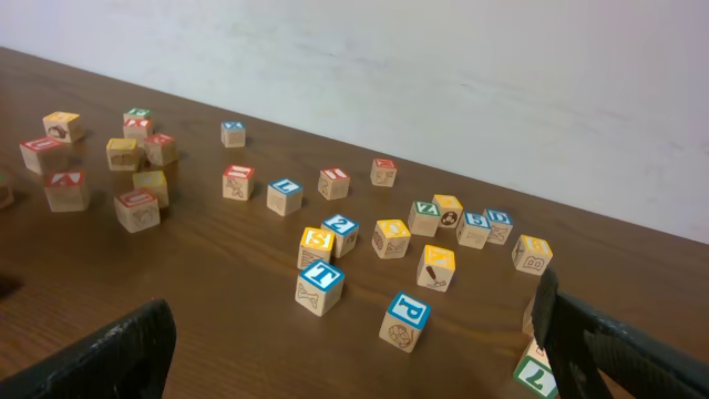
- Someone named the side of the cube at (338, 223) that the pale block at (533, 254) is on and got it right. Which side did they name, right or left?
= right
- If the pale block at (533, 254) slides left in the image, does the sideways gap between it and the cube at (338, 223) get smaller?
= yes
